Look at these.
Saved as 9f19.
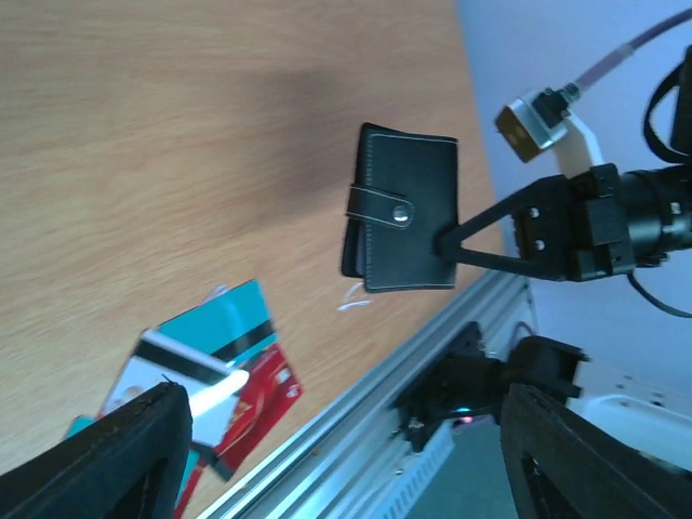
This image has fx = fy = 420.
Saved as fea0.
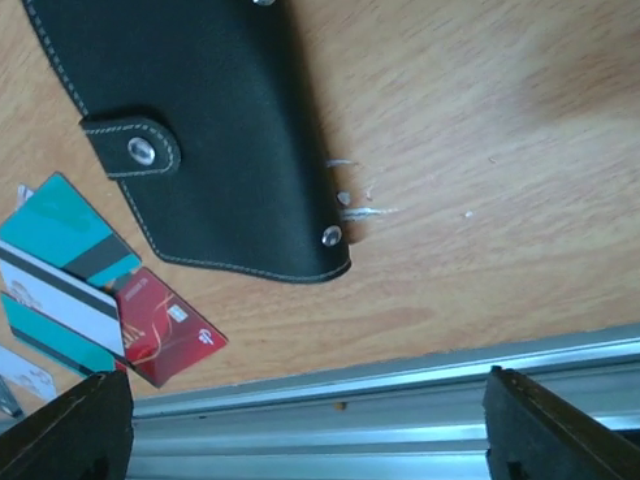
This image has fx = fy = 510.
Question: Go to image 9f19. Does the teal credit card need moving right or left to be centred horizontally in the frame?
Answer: right

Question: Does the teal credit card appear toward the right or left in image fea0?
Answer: left

